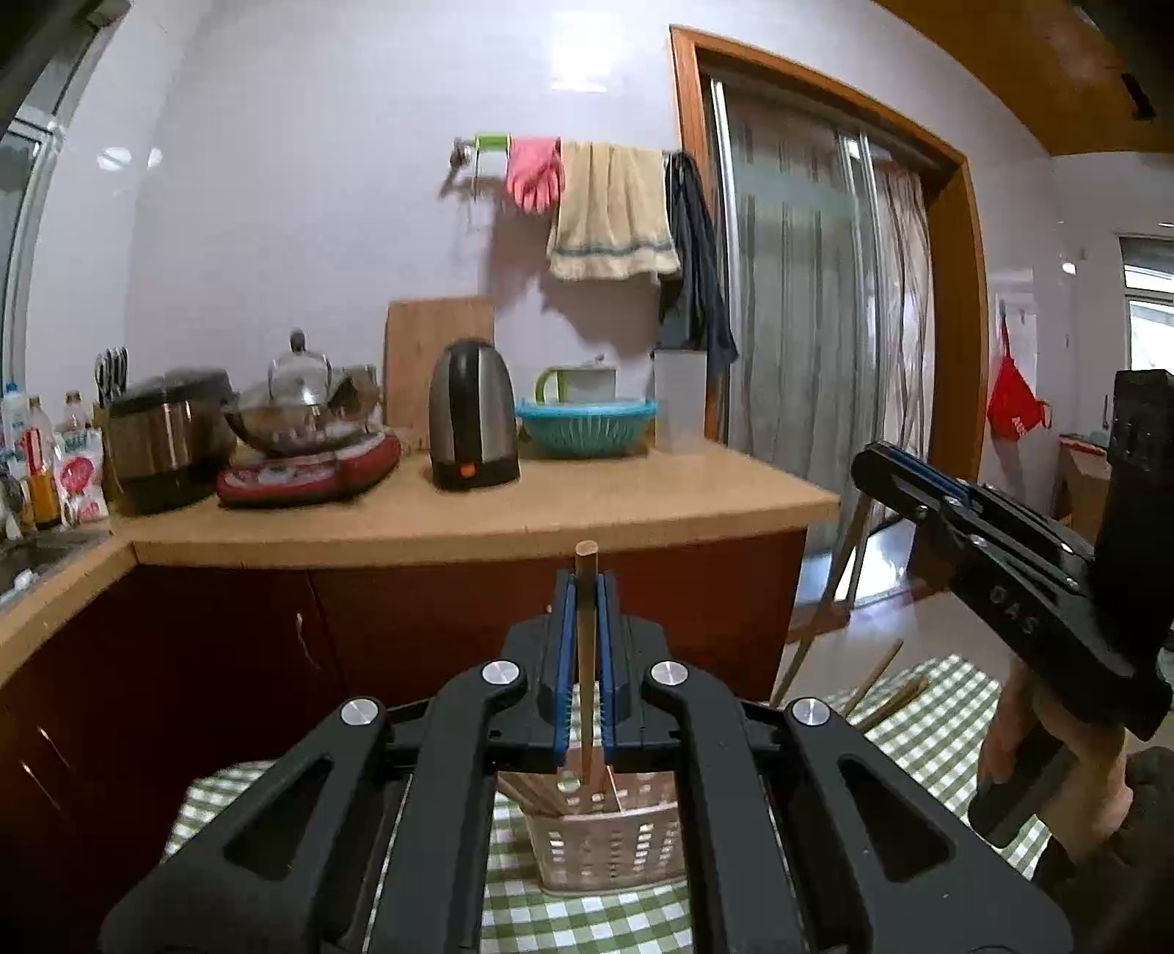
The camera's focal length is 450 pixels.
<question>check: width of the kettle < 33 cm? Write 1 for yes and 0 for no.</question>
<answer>1</answer>
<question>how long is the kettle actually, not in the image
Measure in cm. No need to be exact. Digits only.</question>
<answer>23</answer>
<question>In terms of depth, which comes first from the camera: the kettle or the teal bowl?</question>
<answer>kettle</answer>
